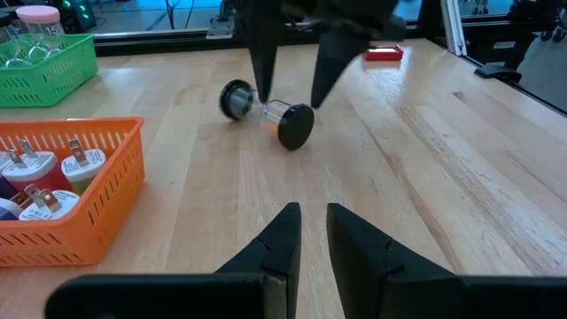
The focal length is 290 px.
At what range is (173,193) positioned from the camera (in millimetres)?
243

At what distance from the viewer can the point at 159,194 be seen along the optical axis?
24.2cm

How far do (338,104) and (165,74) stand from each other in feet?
0.919

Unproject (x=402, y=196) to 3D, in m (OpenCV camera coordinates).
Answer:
(0.095, 0.027, 0.233)

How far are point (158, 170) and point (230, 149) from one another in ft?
0.233

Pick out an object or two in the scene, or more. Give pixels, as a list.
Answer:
- clear roll [265,112]

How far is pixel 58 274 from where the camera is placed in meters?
0.185

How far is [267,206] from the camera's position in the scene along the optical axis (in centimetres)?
22.8

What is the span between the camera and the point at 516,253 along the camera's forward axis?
18.9 cm

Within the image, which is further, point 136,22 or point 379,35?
point 136,22

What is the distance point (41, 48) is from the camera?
0.410 metres

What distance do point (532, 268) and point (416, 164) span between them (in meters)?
0.113

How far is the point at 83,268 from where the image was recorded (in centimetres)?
18.8

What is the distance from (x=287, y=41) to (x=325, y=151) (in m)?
0.350

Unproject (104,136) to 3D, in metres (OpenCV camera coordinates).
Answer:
(-0.149, -0.021, 0.234)

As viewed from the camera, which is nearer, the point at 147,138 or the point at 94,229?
the point at 94,229

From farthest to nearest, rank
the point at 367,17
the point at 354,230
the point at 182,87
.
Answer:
the point at 182,87 > the point at 367,17 > the point at 354,230

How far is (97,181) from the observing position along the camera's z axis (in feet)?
0.588
